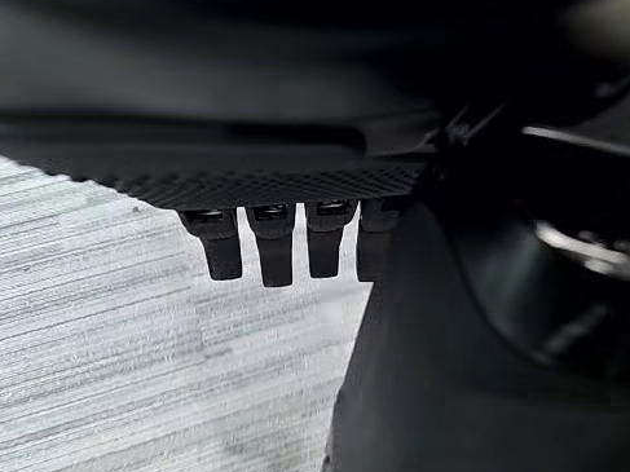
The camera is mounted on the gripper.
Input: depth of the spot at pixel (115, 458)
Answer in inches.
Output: 21.6
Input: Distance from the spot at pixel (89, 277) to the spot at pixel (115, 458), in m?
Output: 0.283
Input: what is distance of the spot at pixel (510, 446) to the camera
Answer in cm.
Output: 6.1
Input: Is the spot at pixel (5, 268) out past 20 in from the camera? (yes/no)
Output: Yes
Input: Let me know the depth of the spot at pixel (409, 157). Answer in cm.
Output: 7.1
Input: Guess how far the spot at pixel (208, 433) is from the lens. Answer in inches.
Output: 22.5
